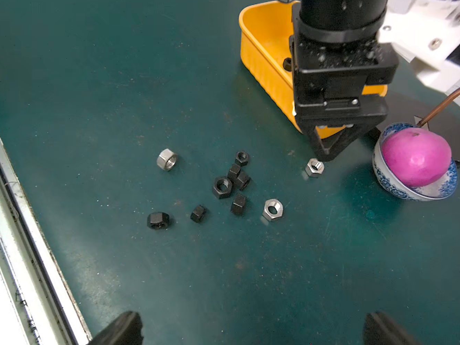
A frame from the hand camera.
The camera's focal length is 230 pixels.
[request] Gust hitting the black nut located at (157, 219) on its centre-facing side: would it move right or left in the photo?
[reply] left
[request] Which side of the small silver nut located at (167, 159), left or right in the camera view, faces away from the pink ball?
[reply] left
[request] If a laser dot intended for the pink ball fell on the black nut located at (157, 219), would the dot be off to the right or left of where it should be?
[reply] left
